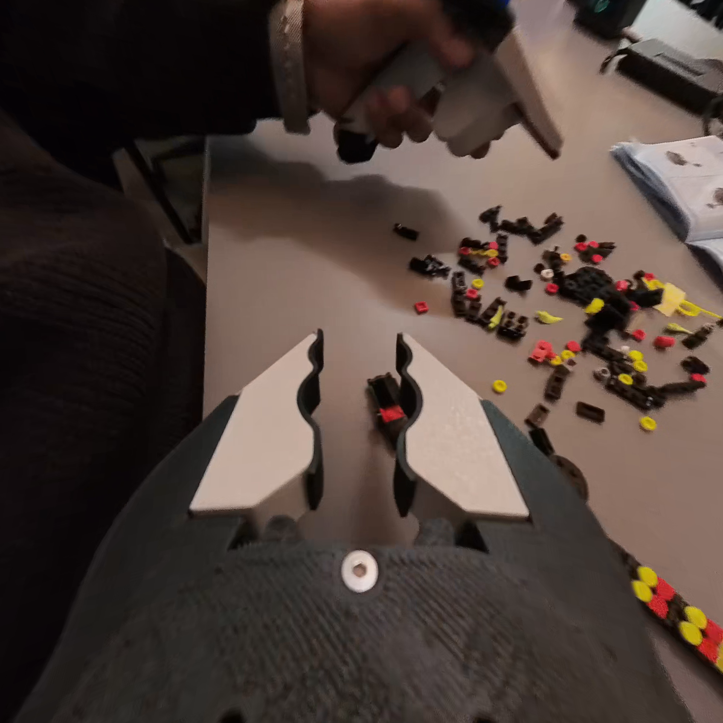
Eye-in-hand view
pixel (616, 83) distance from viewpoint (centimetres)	38.9
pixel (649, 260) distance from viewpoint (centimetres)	26.0
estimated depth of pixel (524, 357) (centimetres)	21.4
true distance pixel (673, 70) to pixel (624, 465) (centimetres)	50.1
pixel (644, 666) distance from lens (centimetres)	4.3
